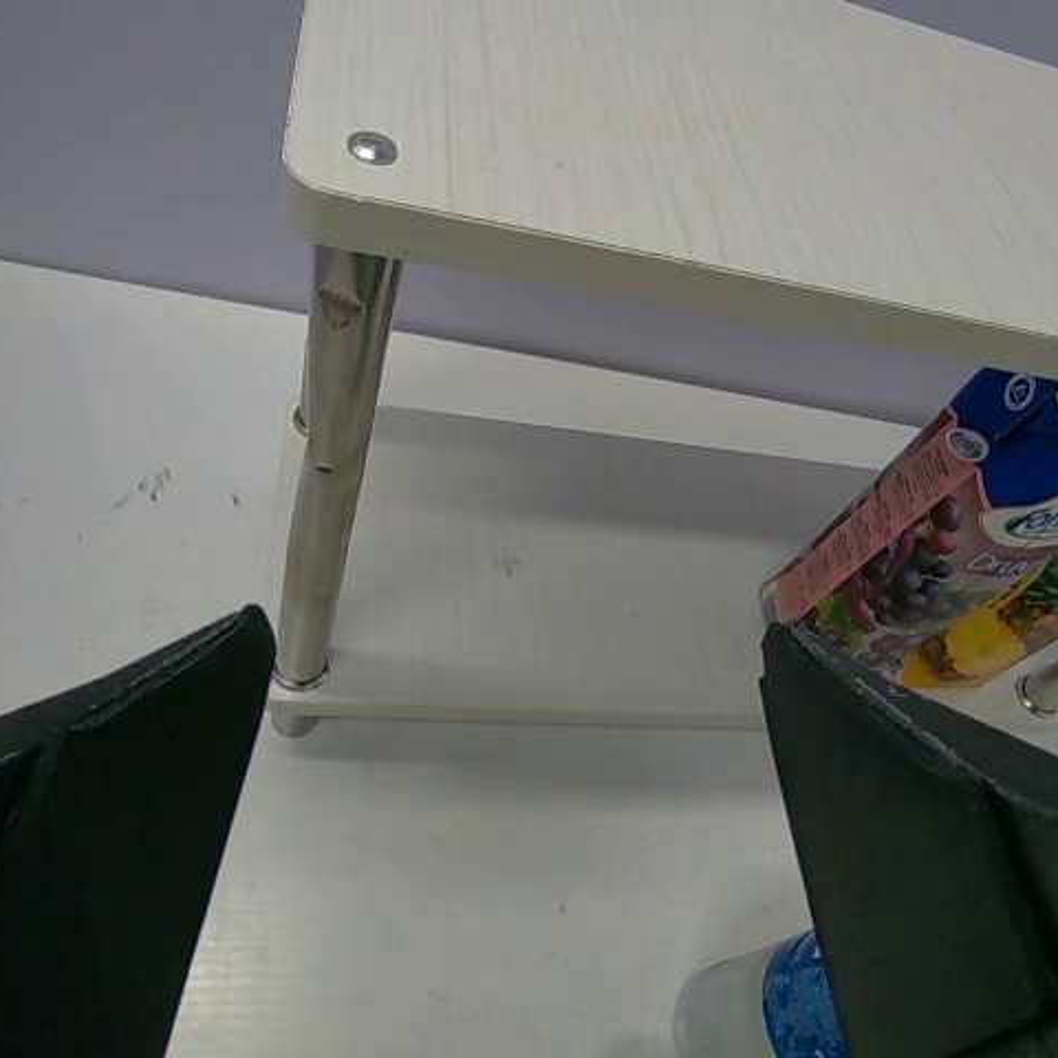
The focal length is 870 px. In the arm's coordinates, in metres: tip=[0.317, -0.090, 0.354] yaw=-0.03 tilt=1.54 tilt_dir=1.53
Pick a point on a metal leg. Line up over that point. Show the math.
Metal leg: at (353, 292)
Spot straight below the gripper: (320, 986)
Error right in the image: about -0.041 m, after correcting for the viewing angle (in raw pixels, the point is right of the landing spot)
Error up in the image: about 0.114 m
Image right, in the arm's axes = (cos(yaw), sin(yaw)) = (cos(-0.03), sin(-0.03)) = (1.000, -0.030)
Image up, in the arm's axes = (-sin(yaw), cos(yaw)) = (0.030, 1.000)
Move = error right * image right + error up * image up = -0.041 * (1.000, -0.030) + 0.114 * (0.030, 1.000) = (-0.038, 0.115) m
New position = tip + move = (0.317, -0.090) + (-0.038, 0.115) = (0.279, 0.025) m
Length of the move = sqrt((-0.038)^2 + 0.115^2) = 0.121 m
Lined up already (within 0.02 m)? 0.121 >= 0.02, so no
